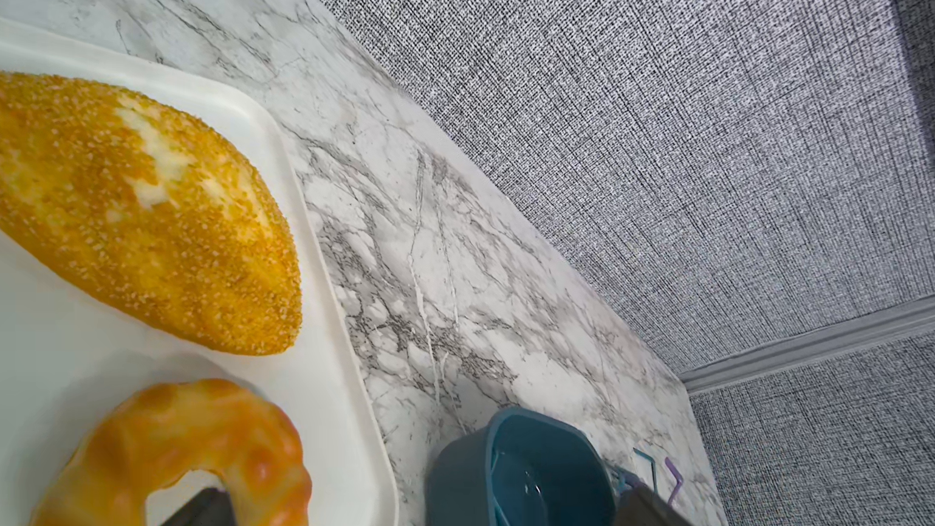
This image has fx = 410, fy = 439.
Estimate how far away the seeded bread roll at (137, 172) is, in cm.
17.5
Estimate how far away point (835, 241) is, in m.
0.63
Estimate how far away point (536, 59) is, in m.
0.50
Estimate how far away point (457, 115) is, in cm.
54.9
